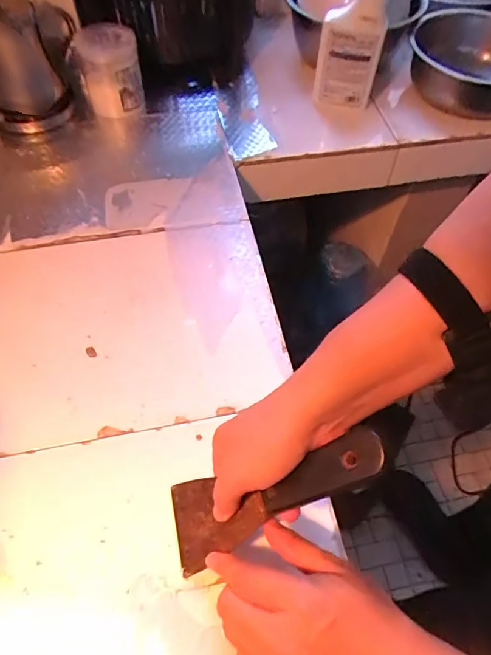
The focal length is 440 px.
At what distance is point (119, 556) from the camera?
35.9 centimetres

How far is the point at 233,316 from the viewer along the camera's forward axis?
0.487 meters

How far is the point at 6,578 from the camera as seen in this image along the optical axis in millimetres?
350

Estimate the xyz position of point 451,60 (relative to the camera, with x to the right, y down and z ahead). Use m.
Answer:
(0.323, -0.420, 0.698)

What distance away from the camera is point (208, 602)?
34.4 centimetres

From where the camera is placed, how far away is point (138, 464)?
1.305 ft

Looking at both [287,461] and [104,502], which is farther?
[104,502]

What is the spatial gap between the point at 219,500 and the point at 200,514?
0.042 metres

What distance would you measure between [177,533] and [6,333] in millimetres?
273

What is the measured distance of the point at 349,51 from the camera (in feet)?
2.038

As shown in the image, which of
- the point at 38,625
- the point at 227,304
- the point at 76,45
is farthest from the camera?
the point at 76,45

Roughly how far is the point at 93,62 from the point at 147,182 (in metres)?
0.184

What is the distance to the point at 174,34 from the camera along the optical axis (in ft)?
2.328

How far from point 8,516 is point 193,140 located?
1.724 feet

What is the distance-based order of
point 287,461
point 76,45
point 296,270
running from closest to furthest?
1. point 287,461
2. point 76,45
3. point 296,270

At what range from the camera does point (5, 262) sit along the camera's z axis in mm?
513

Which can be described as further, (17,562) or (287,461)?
(17,562)

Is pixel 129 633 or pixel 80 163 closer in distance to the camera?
pixel 129 633

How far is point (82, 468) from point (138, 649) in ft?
0.483

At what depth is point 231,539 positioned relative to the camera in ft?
1.091

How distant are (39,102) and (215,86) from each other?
0.904 ft

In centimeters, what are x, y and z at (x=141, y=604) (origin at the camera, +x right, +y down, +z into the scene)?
(-8.1, 21.4, 34.3)

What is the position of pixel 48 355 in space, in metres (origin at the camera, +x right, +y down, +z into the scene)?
(-0.201, 0.028, 0.453)
